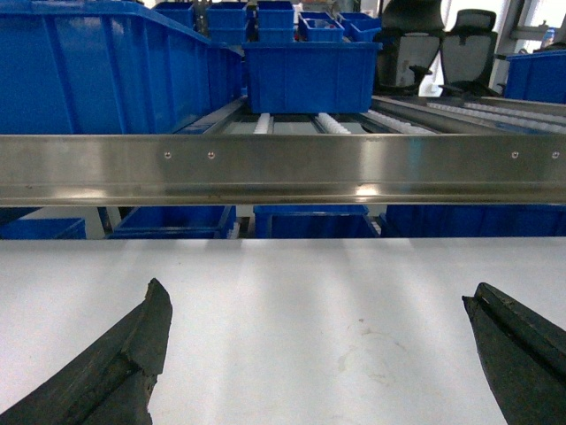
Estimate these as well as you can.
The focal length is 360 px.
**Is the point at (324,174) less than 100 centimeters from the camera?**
Yes

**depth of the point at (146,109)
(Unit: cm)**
48 centimeters

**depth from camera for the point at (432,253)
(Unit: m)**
0.56 meters

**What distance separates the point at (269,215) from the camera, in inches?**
50 inches

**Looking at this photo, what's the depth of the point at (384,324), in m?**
0.43 meters

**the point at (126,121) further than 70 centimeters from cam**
No

